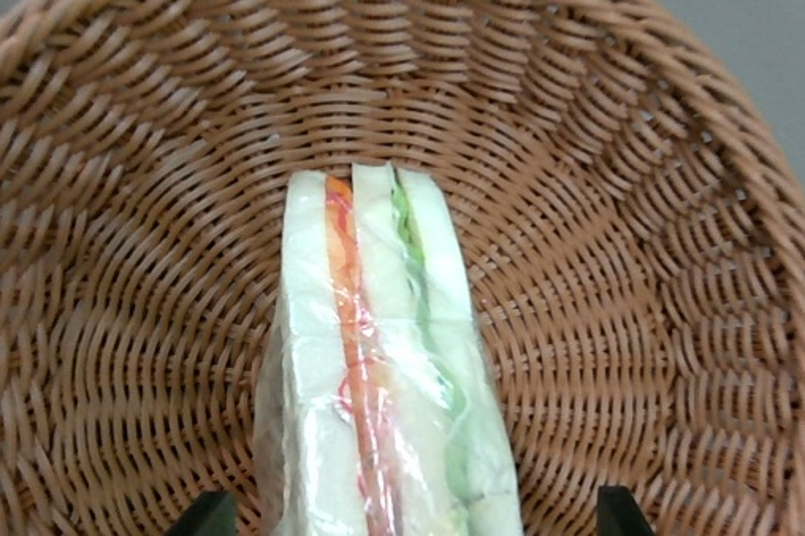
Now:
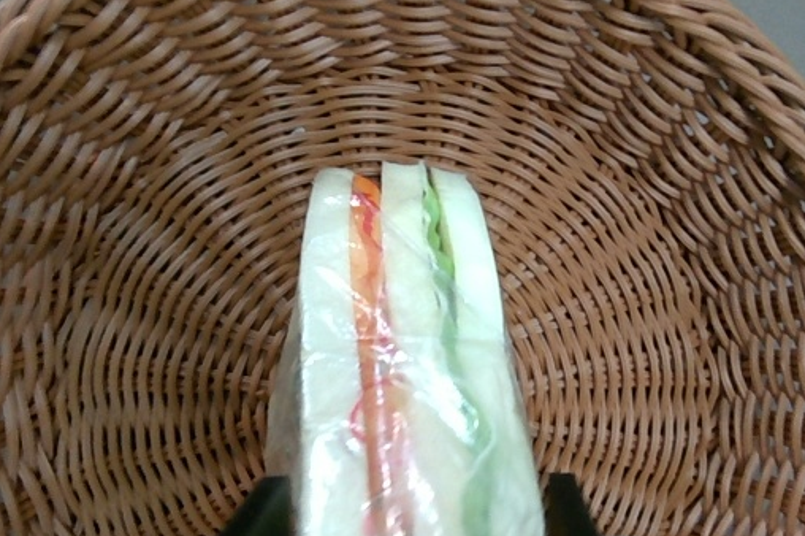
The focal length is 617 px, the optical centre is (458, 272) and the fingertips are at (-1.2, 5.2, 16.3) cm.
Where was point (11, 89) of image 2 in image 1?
[3, 105]
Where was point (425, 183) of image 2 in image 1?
[393, 182]
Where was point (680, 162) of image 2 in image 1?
[630, 157]
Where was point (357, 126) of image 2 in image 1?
[328, 131]
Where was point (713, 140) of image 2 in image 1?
[658, 136]
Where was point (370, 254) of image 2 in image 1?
[346, 247]
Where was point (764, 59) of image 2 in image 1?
[698, 61]
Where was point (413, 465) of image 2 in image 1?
[398, 431]
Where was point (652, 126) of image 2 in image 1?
[602, 124]
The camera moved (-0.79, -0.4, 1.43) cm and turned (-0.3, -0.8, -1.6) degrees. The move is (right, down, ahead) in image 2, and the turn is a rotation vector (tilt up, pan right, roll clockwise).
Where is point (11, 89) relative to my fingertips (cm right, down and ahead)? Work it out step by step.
Same point in image 1: (3, 105)
Lens distortion: small
Without the rotation = (3, 105) rotated by (0.3, 0.8, 1.6) degrees = (20, 91)
Disparity in x = 20 - 11 = 9 px, too small to triangulate
Depth ≈ 15.9 cm
Right of the camera = (x - centre x) * depth / focal length = (11 - 458) * 15.9 / 617 = -11.5 cm
Down from the camera = (y - centre y) * depth / focal length = (89 - 272) * 15.9 / 617 = -4.7 cm
Offset = (right, down, depth) - fingertips = (-11.5, -4.7, 15.9) - (-1.2, 5.2, 16.3) = (-10.3, -9.9, -0.4) cm
Would the fingertips close on that exact spot? no
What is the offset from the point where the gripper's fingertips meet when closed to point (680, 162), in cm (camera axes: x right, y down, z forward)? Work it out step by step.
Same point in image 1: (630, 157)
Lens distortion: small
Without the rotation = (630, 157) rotated by (0.3, 0.8, 1.6) degrees = (643, 158)
Disparity in x = 643 - 680 = -37 px
Pixels from centre = 643 - 458 = 185 px
Depth = (focal length * move right - pixels from centre * move ahead) / disparity = (617 * (-0.79) - 185 * 1.43) / (-37) = (-487.43 - 264.55) / (-37) = -751.98 / (-37) = 20.3 cm
Right of the camera = (x - centre x) * depth / focal length = (680 - 458) * 20.3 / 617 = 7.3 cm
Down from the camera = (y - centre y) * depth / focal length = (162 - 272) * 20.3 / 617 = -3.6 cm
Offset = (right, down, depth) - fingertips = (7.3, -3.6, 20.3) - (-1.2, 5.2, 16.3) = (8.5, -8.8, 4.0) cm
Would the fingertips close on that exact spot? no
